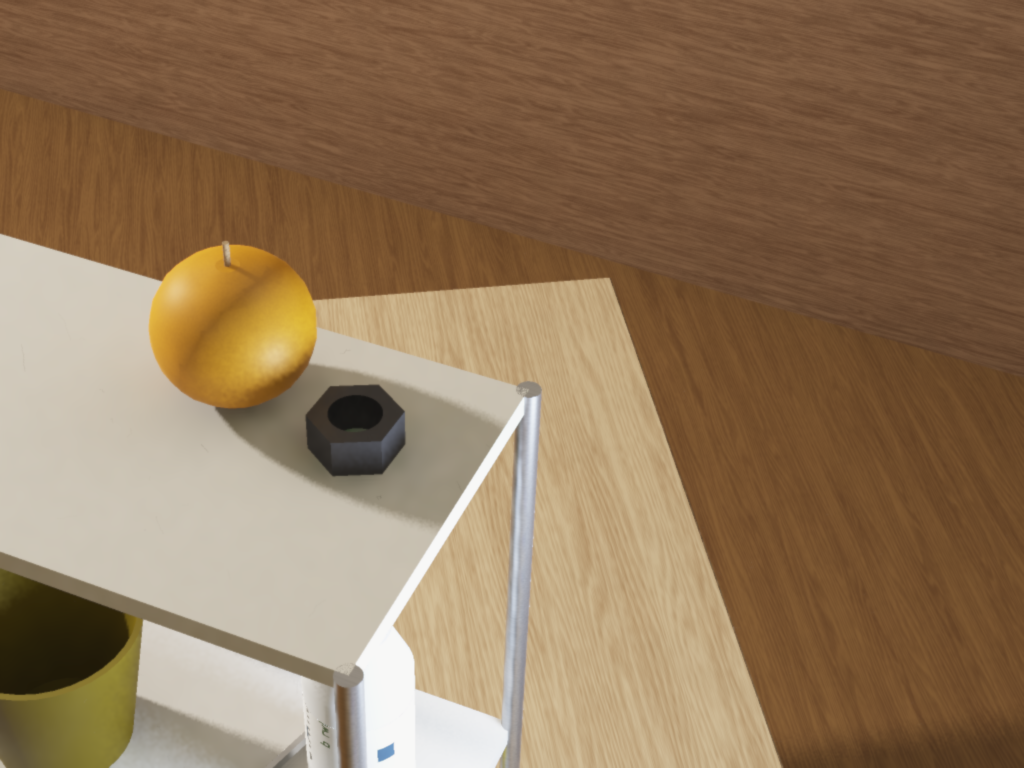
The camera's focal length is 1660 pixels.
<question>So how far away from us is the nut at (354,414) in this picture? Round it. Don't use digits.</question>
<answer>Sixty-three centimetres</answer>
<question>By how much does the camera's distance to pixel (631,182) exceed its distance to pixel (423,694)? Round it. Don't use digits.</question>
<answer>Two hundred twenty-three centimetres</answer>
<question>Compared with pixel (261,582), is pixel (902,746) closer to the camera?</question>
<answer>No</answer>
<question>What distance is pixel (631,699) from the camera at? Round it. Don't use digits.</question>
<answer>One hundred thirty-five centimetres</answer>
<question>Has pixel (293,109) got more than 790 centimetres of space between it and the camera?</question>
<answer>No</answer>
